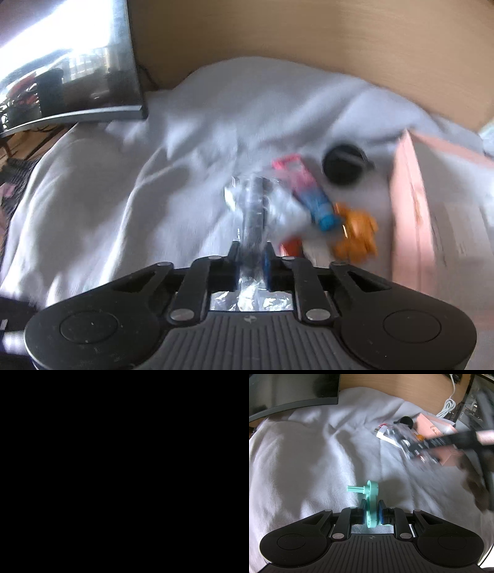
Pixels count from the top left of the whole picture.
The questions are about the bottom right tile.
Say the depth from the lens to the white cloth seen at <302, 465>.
17.5 cm
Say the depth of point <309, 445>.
20.8 cm
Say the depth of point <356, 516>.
9.7 cm
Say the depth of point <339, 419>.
27.8 cm
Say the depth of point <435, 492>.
21.4 cm
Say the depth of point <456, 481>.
25.6 cm
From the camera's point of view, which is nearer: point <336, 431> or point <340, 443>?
Point <340, 443>
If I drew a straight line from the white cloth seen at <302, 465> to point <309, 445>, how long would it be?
5.8 cm
